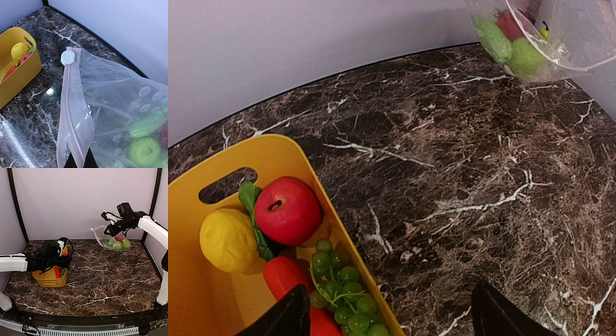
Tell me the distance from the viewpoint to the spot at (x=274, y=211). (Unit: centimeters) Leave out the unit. 22.4
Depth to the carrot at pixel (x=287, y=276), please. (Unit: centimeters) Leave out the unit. 21.2
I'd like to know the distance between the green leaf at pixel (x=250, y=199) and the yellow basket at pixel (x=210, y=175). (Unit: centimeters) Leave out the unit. 5.6
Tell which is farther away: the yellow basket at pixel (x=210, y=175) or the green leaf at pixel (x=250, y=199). green leaf
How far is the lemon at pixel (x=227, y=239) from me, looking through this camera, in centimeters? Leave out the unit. 20.6
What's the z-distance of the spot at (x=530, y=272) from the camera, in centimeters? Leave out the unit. 24.4
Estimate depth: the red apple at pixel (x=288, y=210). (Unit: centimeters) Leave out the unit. 22.5
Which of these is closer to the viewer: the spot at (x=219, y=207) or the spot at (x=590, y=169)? spot at (x=219, y=207)
